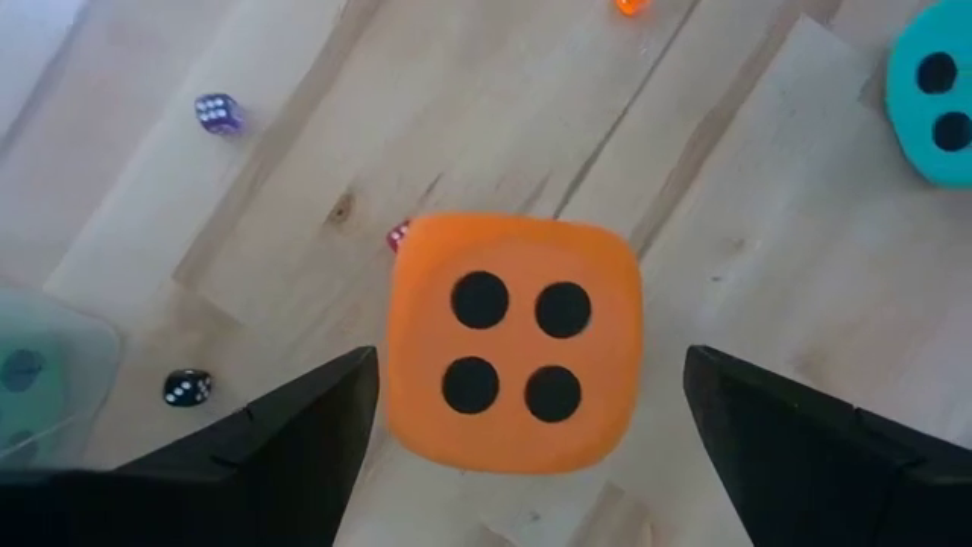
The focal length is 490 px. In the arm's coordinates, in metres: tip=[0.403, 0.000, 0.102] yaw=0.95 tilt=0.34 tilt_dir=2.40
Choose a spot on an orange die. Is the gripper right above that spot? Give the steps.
Orange die: pixel (514, 318)
Going straight down, the gripper lands at: (519, 341)
Gap right in the picture: about -0.002 m
Gap up in the picture: about 0.006 m
Picture right, in the arm's axes = (cos(yaw), sin(yaw)) = (cos(0.95), sin(0.95)) = (0.582, 0.813)
Picture up, in the arm's axes = (-sin(yaw), cos(yaw)) = (-0.813, 0.582)
Move = gap right * picture right + gap up * picture up = -0.002 * (0.582, 0.813) + 0.006 * (-0.813, 0.582) = (-0.006, 0.002) m
Goal = tip + move = (0.403, 0.000) + (-0.006, 0.002) = (0.397, 0.002) m
Length of the move = sqrt((-0.006)^2 + 0.002^2) = 0.006 m
Lined up (within 0.02 m)? 0.006 < 0.02, so yes
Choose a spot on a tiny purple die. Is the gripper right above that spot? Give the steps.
Tiny purple die: pixel (217, 108)
Going straight down, the gripper lands at: (519, 341)
Gap right in the picture: about -0.121 m
Gap up in the picture: about 0.090 m
Picture right, in the arm's axes = (cos(yaw), sin(yaw)) = (cos(0.95), sin(0.95)) = (0.582, 0.813)
Picture up, in the arm's axes = (-sin(yaw), cos(yaw)) = (-0.813, 0.582)
Move = gap right * picture right + gap up * picture up = -0.121 * (0.582, 0.813) + 0.090 * (-0.813, 0.582) = (-0.144, -0.046) m
Goal = tip + move = (0.403, 0.000) + (-0.144, -0.046) = (0.259, -0.046) m
Length of the move = sqrt((-0.144)^2 + (-0.046)^2) = 0.151 m
Lined up (within 0.02 m)? 0.151 >= 0.02, so no
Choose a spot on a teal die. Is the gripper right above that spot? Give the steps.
Teal die: pixel (930, 66)
Going straight down, the gripper lands at: (519, 341)
Gap right in the picture: about 0.180 m
Gap up in the picture: about 0.106 m
Picture right, in the arm's axes = (cos(yaw), sin(yaw)) = (cos(0.95), sin(0.95)) = (0.582, 0.813)
Picture up, in the arm's axes = (-sin(yaw), cos(yaw)) = (-0.813, 0.582)
Move = gap right * picture right + gap up * picture up = 0.180 * (0.582, 0.813) + 0.106 * (-0.813, 0.582) = (0.019, 0.208) m
Goal = tip + move = (0.403, 0.000) + (0.019, 0.208) = (0.422, 0.208) m
Length of the move = sqrt(0.019^2 + 0.208^2) = 0.209 m
Lined up (within 0.02 m)? 0.209 >= 0.02, so no
